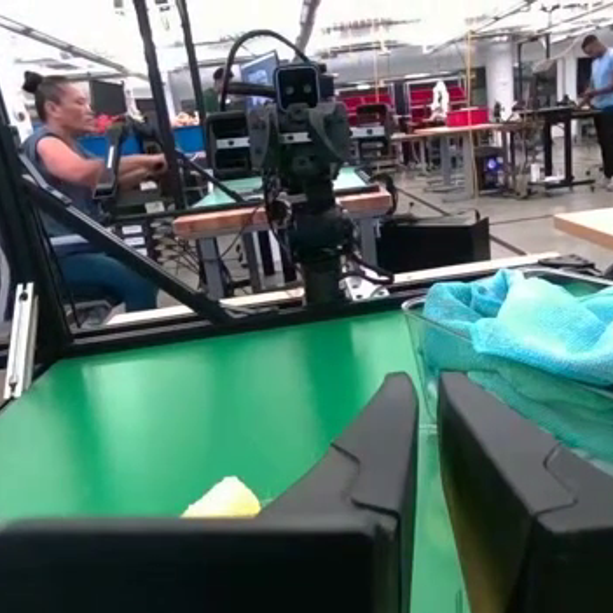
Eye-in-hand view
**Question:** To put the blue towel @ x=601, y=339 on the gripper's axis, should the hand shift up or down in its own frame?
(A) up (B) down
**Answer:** B

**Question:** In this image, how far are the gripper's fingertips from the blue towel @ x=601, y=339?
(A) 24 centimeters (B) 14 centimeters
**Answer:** A

